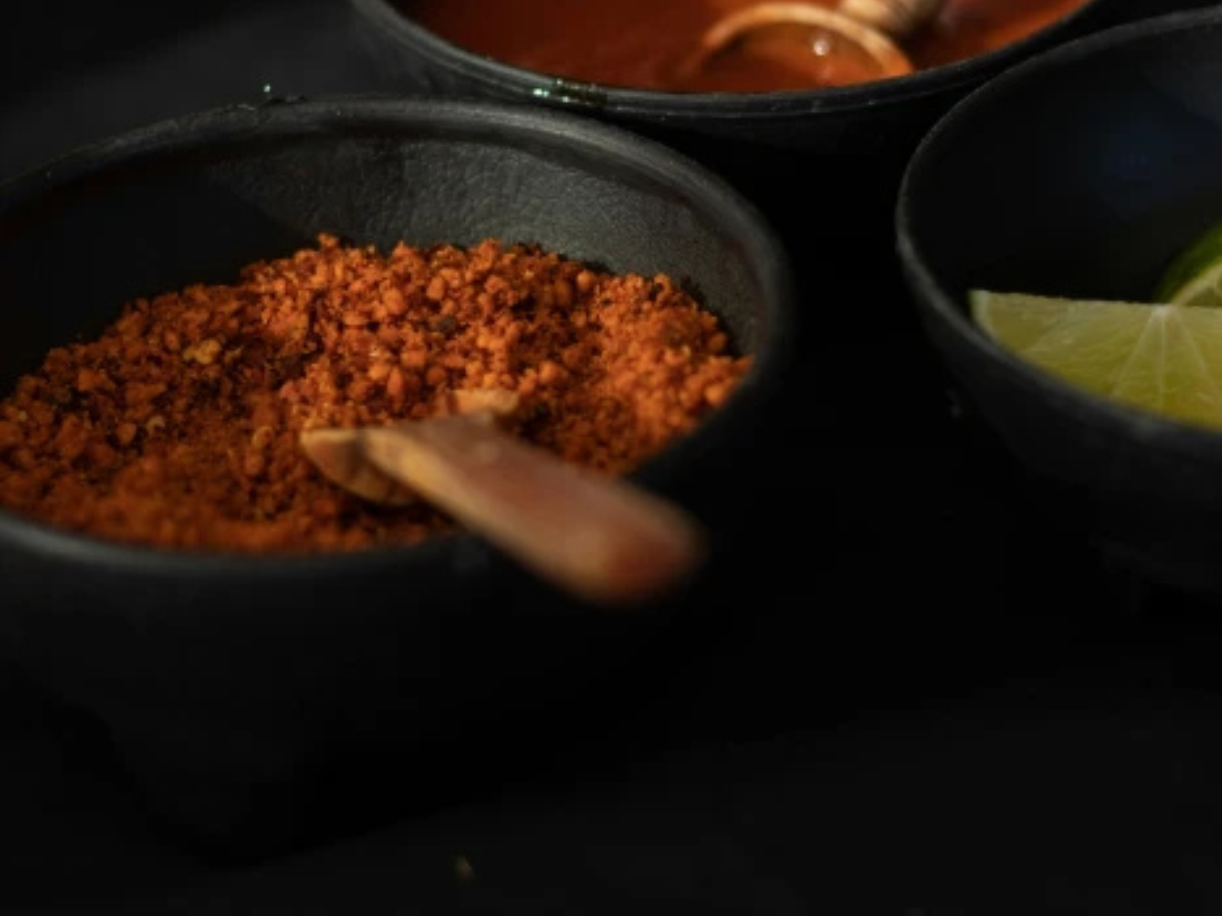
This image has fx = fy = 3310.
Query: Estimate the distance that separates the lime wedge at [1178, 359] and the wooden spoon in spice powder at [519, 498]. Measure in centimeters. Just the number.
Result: 10.2
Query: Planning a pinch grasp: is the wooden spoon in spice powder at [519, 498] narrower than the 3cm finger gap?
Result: yes
